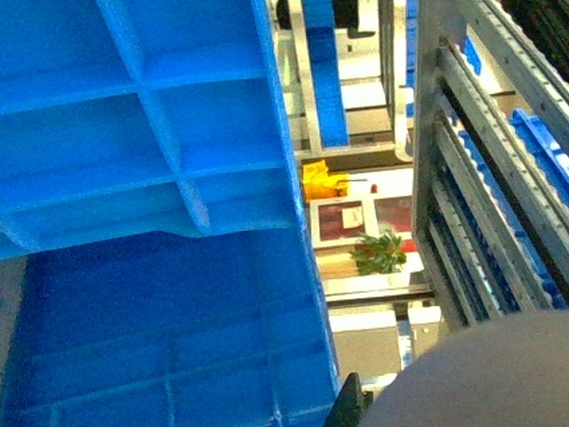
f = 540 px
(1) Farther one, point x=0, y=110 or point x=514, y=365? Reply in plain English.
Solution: Point x=0, y=110.
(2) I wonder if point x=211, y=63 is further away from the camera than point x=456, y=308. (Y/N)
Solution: N
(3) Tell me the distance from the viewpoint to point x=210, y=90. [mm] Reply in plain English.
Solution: Approximately 129mm.
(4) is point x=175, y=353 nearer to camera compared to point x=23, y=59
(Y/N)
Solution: N
